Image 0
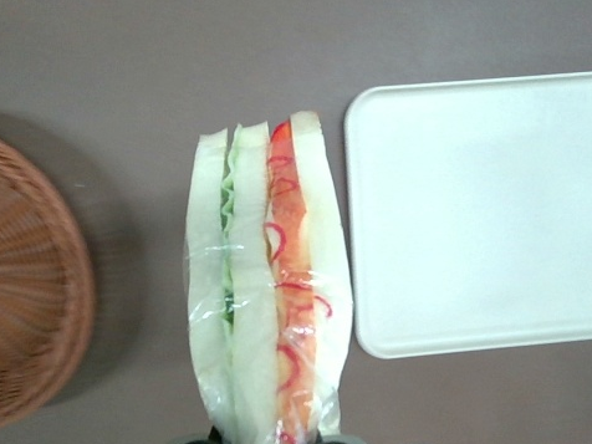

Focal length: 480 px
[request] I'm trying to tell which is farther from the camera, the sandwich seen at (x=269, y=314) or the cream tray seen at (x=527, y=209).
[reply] Farther: the cream tray
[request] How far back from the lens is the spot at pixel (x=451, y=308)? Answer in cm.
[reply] It's 48.3 cm away.
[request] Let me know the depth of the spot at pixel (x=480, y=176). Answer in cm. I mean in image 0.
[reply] It's about 46.4 cm away.
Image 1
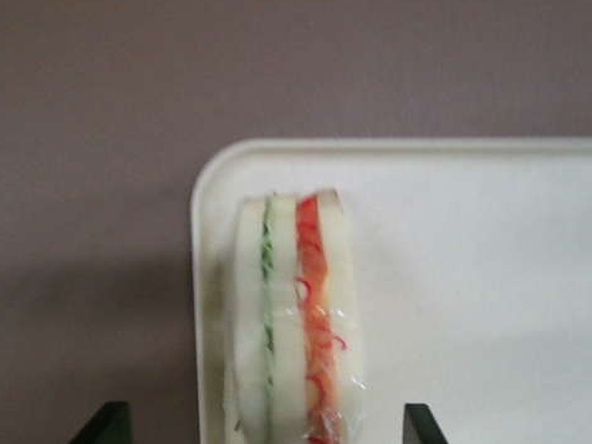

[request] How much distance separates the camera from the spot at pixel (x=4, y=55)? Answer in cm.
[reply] Around 24.3 cm.
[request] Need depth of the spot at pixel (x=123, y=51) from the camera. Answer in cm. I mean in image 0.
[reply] I'd estimate 44.2 cm.
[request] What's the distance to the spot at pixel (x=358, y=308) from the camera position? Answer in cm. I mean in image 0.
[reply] 47.8 cm, roughly.
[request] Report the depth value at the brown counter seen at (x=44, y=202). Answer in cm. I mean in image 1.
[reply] It's roughly 24.4 cm from the lens.
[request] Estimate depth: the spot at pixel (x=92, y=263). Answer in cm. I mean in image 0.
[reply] Close to 46.9 cm.
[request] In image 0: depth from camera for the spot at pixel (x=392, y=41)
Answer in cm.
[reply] The camera is 44.6 cm from the spot at pixel (x=392, y=41).
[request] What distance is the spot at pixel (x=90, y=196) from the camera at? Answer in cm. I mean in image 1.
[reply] 24.5 cm.
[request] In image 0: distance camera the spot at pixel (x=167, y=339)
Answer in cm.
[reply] Close to 48.4 cm.
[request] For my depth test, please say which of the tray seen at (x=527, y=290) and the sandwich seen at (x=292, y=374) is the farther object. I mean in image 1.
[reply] The tray sits farther back.
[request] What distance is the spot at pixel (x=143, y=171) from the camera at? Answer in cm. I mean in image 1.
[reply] It's 24.5 cm away.
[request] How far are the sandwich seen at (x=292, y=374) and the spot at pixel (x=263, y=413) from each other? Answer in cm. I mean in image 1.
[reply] That's roughly 1.7 cm.
